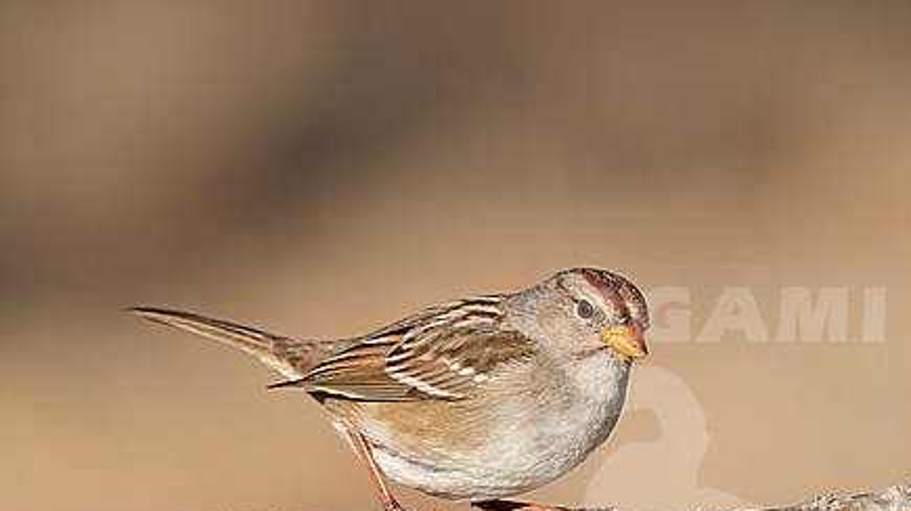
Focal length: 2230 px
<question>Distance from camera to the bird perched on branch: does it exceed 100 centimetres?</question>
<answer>No.</answer>
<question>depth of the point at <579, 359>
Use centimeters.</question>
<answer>63.3 centimetres.</answer>
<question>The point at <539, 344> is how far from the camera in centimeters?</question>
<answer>65.2 centimetres.</answer>
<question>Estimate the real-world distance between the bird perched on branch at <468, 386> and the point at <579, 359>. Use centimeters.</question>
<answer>5.4 centimetres.</answer>
